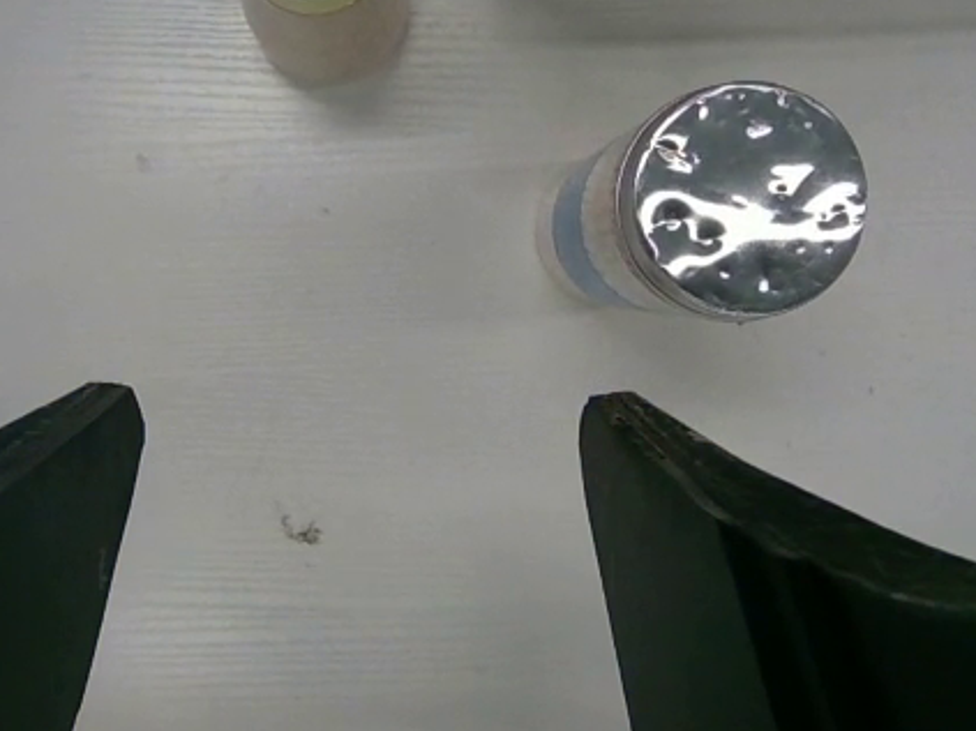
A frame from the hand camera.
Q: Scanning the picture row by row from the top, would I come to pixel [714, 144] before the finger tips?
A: Yes.
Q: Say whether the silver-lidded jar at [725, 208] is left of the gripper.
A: No.
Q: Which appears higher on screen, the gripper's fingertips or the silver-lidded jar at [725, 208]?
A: The silver-lidded jar at [725, 208].
